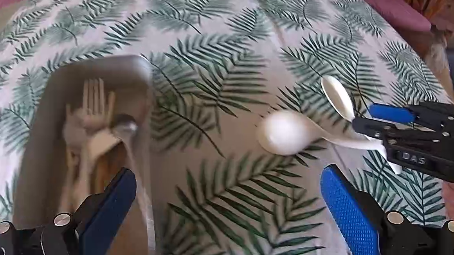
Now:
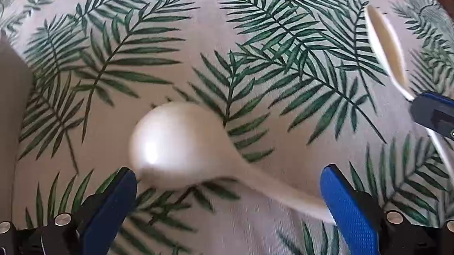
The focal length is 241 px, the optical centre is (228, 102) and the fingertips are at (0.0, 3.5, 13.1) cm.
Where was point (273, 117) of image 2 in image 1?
[323, 120]
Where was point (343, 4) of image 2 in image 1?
[347, 56]
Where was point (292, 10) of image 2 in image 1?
[319, 62]
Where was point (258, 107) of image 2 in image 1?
[315, 116]
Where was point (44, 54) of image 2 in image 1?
[158, 80]
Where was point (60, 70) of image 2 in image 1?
[181, 93]
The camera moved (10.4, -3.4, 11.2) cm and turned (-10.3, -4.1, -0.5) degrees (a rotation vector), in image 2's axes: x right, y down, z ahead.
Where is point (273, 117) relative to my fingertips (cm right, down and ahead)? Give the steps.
Same point in image 1: (323, 120)
Lens distortion: too large to triangulate
Estimated depth ≈ 14.9 cm
Right of the camera = (x - centre x) × depth / focal length = (273 - 228) × 14.9 / 241 = 2.8 cm
Down from the camera = (y - centre y) × depth / focal length = (117 - 102) × 14.9 / 241 = 0.9 cm
From the fingertips = (right, down, depth) - fingertips = (2.8, 0.9, 14.9) - (0.0, 3.5, 13.1) = (2.8, -2.6, 1.8) cm
Would the fingertips close on that exact spot? no
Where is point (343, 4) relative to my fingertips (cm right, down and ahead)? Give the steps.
Same point in image 1: (347, 56)
Lens distortion: too large to triangulate
Estimated depth ≈ 21.7 cm
Right of the camera ≈ 12.0 cm
Down from the camera ≈ -10.3 cm
From the fingertips = (right, down, depth) - fingertips = (12.0, -10.3, 21.7) - (0.0, 3.5, 13.1) = (12.0, -13.8, 8.6) cm
Would the fingertips close on that exact spot? no
